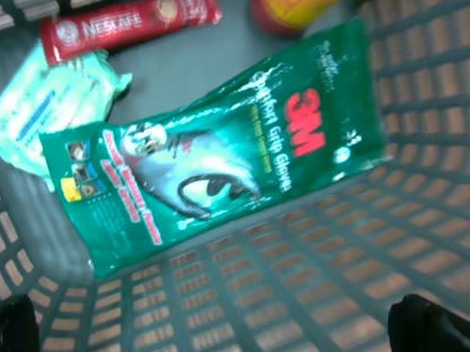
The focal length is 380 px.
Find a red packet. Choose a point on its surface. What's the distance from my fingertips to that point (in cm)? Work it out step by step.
Where the fingertips would meet: at (214, 313), depth ≈ 9.5 cm
Red packet: at (129, 23), depth ≈ 29.7 cm
Forward = object depth − fingertip depth = 29.7 − 9.5 = 20.2 cm
Right of the fingertips ≈ -7.0 cm
Down from the fingertips ≈ -15.9 cm
Straight-line distance = √(forward² + right² + down²) = √(20.2² + (-7.0)² + (-15.9)²) = 26.6 cm
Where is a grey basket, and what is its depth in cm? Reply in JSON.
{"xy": [252, 308], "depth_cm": 24.2}
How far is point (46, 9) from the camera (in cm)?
28.4
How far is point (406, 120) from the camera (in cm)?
33.6
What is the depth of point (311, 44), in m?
0.298
